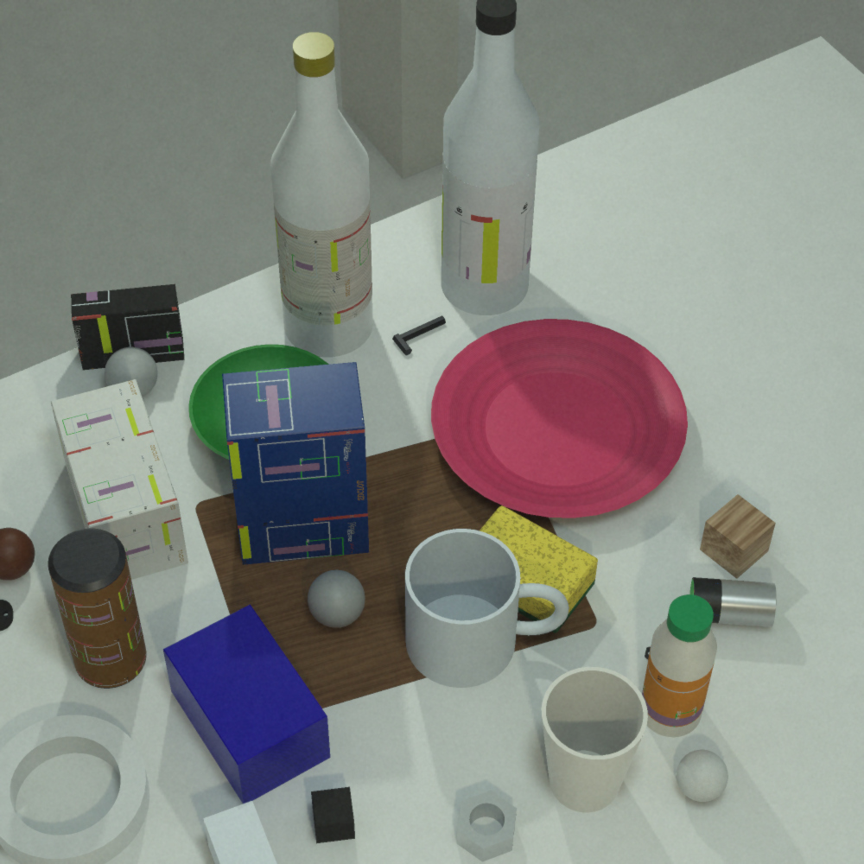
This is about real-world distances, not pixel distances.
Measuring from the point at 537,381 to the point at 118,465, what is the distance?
361mm

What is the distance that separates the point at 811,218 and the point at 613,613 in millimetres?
467

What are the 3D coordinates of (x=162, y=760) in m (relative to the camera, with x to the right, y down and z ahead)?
(-0.192, 0.234, 1.329)

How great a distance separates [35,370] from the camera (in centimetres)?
155.6

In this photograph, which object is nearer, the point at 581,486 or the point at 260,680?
the point at 260,680

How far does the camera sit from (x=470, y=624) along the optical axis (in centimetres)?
130.2

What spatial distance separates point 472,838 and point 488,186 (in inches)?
20.26

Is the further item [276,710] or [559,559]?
[559,559]

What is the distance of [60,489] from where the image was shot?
4.852ft

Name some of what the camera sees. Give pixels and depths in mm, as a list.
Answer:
- plate (559, 418): 1522 mm

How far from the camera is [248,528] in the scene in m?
1.398

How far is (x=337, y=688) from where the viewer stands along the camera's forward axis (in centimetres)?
136.7

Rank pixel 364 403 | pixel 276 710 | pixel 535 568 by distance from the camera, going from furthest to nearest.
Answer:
pixel 364 403 → pixel 535 568 → pixel 276 710

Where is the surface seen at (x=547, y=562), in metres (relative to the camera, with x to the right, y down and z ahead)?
(0.086, 0.097, 1.398)

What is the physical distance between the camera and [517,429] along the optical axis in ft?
4.967

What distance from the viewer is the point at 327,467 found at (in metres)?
1.352

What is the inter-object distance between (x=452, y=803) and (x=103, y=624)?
0.274 m

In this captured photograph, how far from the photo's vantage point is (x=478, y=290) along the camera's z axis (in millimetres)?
1574
